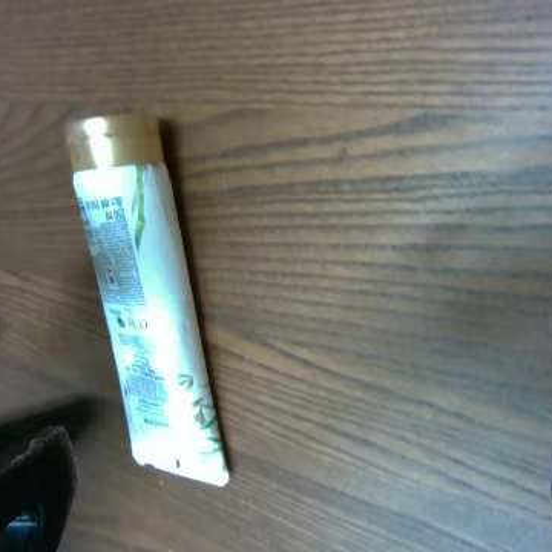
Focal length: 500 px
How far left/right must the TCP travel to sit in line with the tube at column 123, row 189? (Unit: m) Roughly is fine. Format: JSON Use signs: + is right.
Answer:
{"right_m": -0.10}
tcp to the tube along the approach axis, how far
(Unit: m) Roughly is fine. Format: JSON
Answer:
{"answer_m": 0.18}
